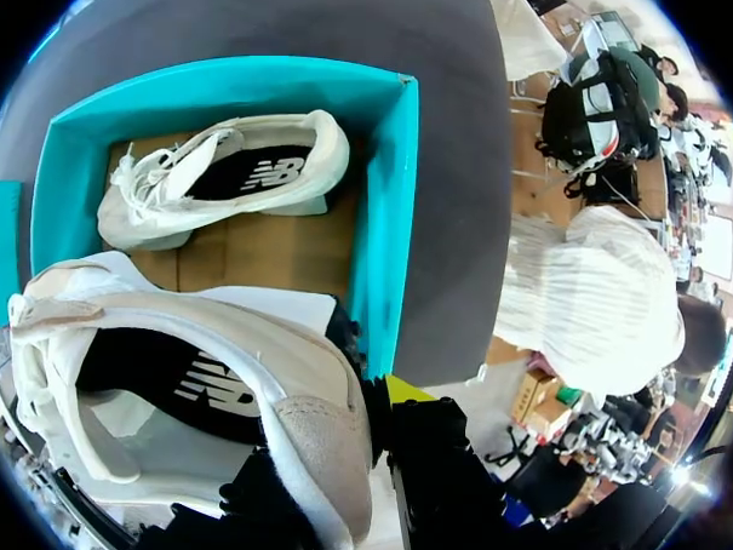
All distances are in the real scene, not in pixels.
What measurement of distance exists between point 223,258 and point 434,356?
1.013 ft

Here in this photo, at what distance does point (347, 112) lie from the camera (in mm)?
197

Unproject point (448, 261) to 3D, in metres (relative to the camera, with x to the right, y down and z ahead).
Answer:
(0.110, -0.019, 0.329)

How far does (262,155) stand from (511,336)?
697 mm

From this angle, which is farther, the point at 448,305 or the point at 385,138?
the point at 448,305

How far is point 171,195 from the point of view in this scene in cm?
14.6

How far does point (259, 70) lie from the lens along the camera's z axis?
0.413 ft

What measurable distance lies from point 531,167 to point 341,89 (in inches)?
60.26

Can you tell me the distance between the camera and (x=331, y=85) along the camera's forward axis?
0.501ft

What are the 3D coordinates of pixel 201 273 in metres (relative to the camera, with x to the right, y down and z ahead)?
(-0.189, -0.003, 0.251)

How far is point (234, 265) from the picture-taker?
0.853ft

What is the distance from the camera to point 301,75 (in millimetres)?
138

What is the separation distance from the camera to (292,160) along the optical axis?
0.22 meters

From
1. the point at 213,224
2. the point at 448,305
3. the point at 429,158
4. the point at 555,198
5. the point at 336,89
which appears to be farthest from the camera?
the point at 555,198

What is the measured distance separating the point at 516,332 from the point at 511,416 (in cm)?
156.4

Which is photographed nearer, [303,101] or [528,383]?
[303,101]

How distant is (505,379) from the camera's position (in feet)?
4.75

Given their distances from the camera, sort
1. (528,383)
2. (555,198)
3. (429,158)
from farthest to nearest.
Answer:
1. (528,383)
2. (555,198)
3. (429,158)

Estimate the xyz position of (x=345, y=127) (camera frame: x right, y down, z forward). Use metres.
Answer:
(-0.021, -0.153, 0.235)

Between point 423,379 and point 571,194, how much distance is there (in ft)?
3.73

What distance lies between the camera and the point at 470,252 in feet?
1.10

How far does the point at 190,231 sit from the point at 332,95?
200 mm

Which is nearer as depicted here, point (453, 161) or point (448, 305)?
point (453, 161)
